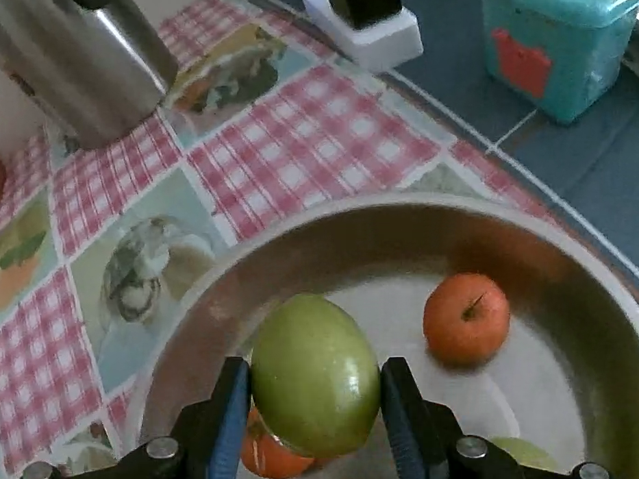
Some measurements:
Q: If the image is rotated 180 degrees, which side of the steel kettle does the green apple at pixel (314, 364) end up on: left or right?
A: left
Q: Which is nearer to bumping into the bottom border of the picture: the steel kettle or the green apple?
A: the green apple
Q: After a horizontal mirror of the image, is the steel kettle found to the left or right of the green apple?
A: right
